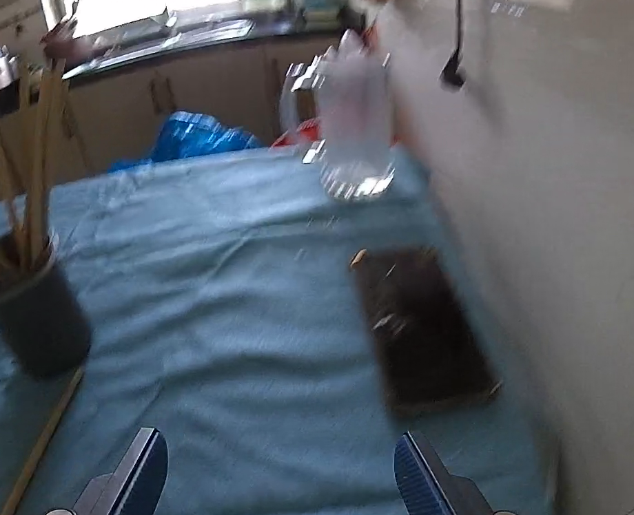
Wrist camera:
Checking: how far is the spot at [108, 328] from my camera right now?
32.8 cm
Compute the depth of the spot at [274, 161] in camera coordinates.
56.2 cm
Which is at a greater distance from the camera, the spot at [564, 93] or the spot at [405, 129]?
the spot at [405, 129]
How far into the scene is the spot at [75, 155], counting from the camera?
142.9 cm
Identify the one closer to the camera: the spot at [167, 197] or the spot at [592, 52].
the spot at [592, 52]
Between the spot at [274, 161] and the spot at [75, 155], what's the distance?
126.1 cm
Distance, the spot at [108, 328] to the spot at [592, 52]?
49.8 cm
